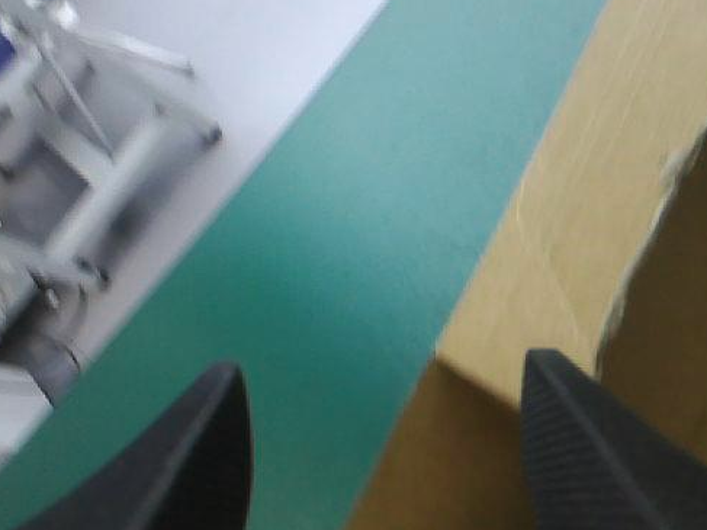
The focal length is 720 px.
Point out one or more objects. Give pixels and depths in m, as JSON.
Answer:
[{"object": "teal-green cover", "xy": [352, 240], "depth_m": 0.571}]

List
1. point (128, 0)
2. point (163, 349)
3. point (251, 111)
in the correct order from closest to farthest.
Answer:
point (163, 349) < point (251, 111) < point (128, 0)

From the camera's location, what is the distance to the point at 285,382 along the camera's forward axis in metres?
0.559

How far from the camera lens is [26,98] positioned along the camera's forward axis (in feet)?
8.864

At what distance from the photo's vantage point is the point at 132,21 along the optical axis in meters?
2.520

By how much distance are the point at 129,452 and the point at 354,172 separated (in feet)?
1.679

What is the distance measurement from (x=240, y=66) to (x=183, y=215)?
479 mm

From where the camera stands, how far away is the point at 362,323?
21.18 inches

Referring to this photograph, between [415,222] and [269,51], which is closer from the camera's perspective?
[415,222]

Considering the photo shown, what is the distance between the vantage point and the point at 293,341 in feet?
1.864

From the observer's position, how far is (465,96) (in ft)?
1.830

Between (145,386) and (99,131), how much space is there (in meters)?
1.929

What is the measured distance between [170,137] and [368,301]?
1.728 m

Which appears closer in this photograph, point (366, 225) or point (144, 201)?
point (366, 225)

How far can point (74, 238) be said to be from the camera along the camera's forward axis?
6.740 ft

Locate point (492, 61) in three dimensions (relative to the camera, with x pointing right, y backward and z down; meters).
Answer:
(0.110, -0.554, -0.160)

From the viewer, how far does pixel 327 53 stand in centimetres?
189.3

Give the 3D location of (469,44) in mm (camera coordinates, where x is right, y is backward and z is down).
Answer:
(94, -572, -180)
